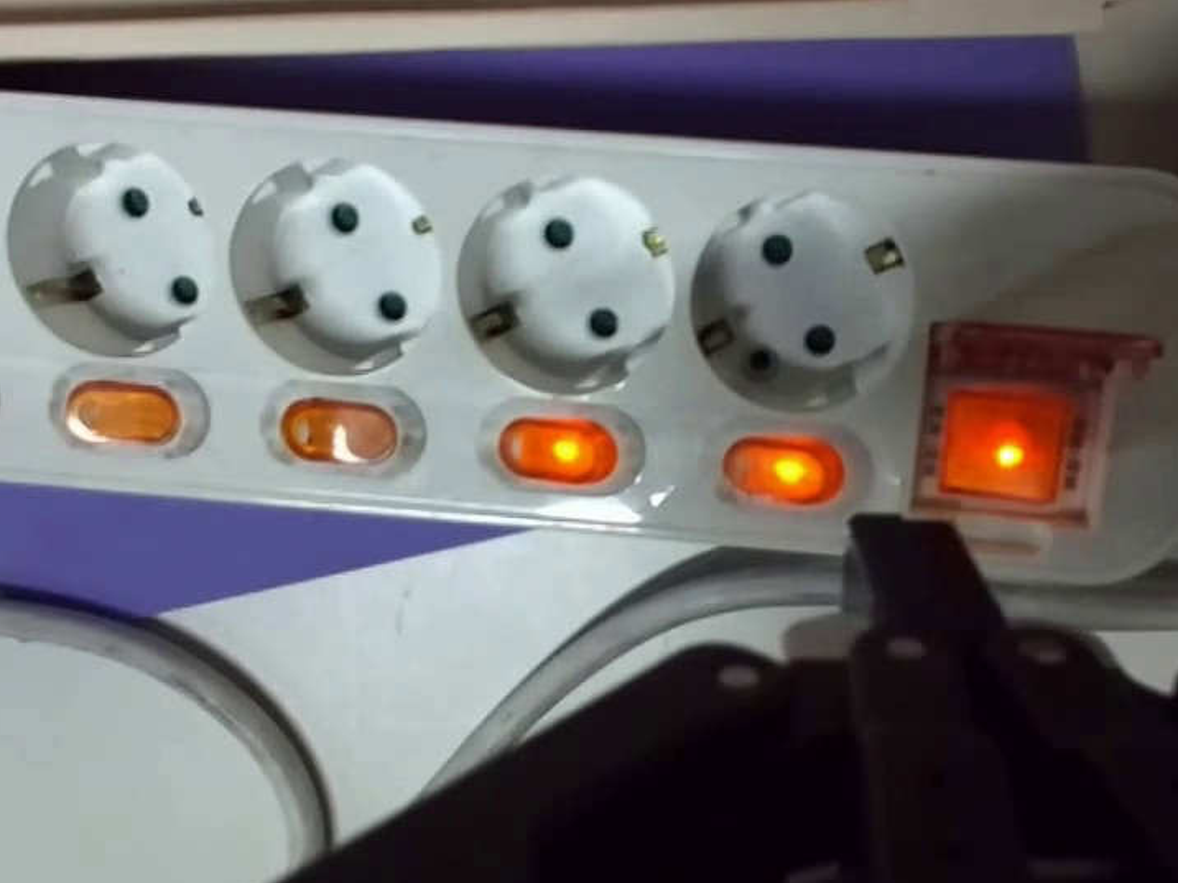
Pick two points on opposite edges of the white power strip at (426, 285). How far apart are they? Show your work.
Real size ≈ 7.3 cm
Edge pixels: (411, 514), (438, 123)
Size in pixels = √((438 - 411)² + (514 - 123)²) = 392 px
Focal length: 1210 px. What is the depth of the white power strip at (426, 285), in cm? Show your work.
Depth = focal length × real size / size in pixels = 1210 × 7.3 / 392 = 22.5 cm
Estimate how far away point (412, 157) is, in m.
0.213
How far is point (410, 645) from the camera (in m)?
0.277
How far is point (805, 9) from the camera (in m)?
0.213
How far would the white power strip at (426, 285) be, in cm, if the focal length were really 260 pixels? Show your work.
Depth = focal length × real size / size in pixels = 260 × 7.3 / 392 = 4.8 cm
